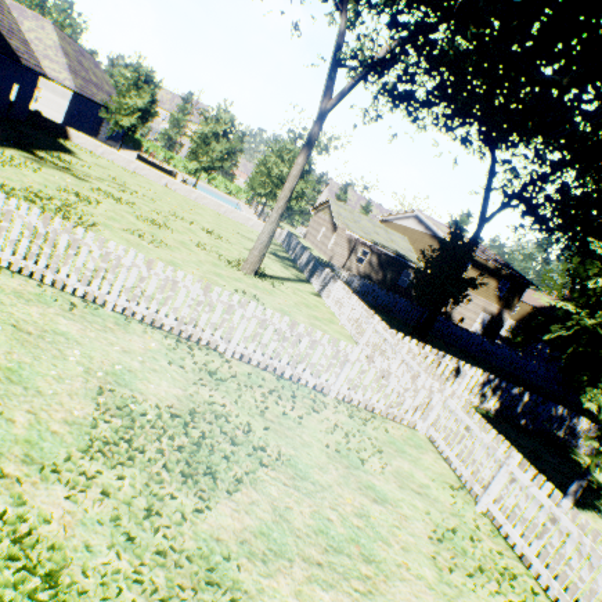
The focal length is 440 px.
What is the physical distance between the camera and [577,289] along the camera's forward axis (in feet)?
32.4

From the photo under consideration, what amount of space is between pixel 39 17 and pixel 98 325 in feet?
144

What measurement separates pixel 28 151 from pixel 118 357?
699 inches

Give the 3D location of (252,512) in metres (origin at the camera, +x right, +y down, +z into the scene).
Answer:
(-0.58, 2.50, 5.26)

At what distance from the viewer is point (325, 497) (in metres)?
6.28

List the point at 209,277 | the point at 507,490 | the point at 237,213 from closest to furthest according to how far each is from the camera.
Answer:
the point at 507,490 → the point at 209,277 → the point at 237,213

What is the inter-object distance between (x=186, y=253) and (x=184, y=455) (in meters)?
11.6

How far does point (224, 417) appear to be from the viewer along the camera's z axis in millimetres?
6917

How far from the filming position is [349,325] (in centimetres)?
1683

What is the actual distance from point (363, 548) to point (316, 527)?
2.18 feet

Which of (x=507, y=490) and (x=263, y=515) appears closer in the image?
(x=263, y=515)

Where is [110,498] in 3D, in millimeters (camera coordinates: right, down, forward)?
(-1927, 1984, 4438)

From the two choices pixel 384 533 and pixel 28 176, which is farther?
pixel 28 176

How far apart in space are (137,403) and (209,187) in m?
59.3

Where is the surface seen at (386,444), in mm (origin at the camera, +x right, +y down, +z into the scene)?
(1707, 2882, 8983)

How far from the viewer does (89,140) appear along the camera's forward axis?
107 ft

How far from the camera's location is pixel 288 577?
4632 mm

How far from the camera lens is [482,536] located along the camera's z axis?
7428mm

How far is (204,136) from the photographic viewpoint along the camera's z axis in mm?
36253

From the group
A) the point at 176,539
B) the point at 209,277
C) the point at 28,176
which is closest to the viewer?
the point at 176,539

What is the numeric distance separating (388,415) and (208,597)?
6.89m

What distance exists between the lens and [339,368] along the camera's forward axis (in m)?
9.68

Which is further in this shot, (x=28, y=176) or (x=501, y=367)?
(x=501, y=367)
